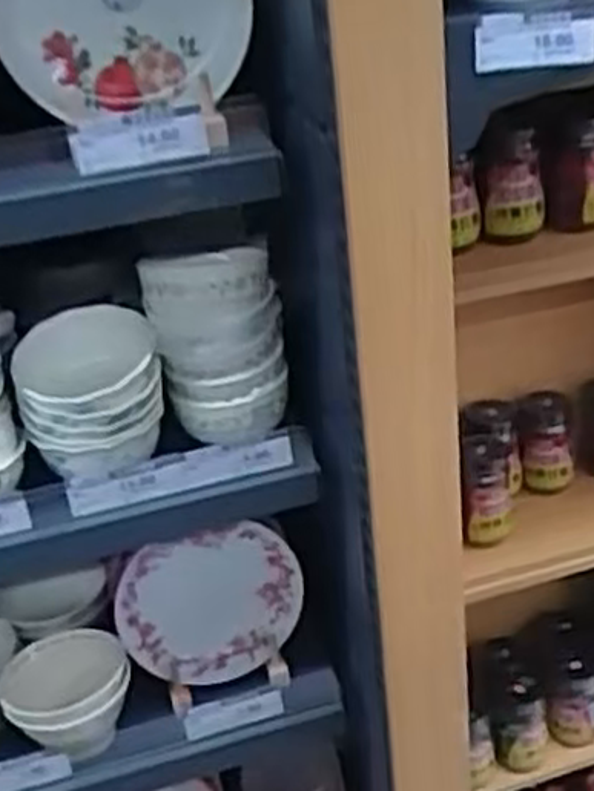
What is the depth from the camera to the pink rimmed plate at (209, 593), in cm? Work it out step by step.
Edge pixels: (113, 603), (303, 603)
True span across the line of sight ≈ 21.2 cm
Span in the image = 303 − 113 = 190 px
Focal length ≈ 1090 px
Distance = focal length × true span / span in the image = 1090 × 21.2 / 190 = 121.6 cm
